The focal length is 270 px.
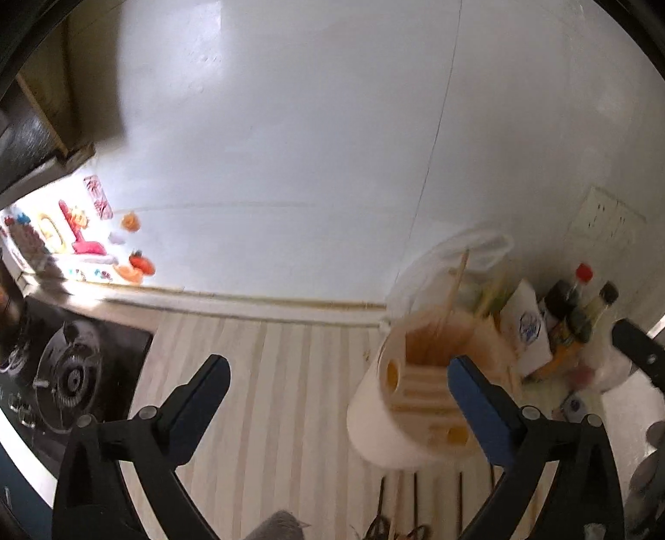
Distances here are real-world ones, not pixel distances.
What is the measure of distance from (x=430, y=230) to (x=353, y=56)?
0.233 meters

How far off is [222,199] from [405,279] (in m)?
0.278

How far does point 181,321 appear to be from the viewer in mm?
444

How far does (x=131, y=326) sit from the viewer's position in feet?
1.372

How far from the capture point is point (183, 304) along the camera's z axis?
0.448 metres

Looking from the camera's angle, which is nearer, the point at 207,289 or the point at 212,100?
the point at 212,100

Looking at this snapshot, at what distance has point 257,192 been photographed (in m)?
0.295

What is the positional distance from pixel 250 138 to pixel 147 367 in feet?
1.366

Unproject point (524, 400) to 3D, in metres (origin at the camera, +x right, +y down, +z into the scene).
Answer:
(0.369, 0.247, 0.360)

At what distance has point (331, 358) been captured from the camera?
422 mm

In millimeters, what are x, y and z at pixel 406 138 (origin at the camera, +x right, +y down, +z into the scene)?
(75, -137, 241)

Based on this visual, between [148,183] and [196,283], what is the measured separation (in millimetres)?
204

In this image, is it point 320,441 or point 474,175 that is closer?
point 474,175

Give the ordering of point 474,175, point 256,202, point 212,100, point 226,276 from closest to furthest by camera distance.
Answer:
point 212,100 < point 474,175 < point 256,202 < point 226,276

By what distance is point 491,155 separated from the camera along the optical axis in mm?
241

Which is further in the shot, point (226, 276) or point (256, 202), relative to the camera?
point (226, 276)

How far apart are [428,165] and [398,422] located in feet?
0.839

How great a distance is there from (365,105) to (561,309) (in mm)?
409

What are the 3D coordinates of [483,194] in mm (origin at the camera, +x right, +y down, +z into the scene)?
(186, -95, 279)

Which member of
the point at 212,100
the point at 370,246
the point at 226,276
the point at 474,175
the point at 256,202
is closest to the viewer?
the point at 212,100

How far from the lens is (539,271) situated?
1.205 feet

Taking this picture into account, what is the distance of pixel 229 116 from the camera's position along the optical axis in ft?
0.734

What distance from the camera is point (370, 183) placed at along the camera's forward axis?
284 millimetres
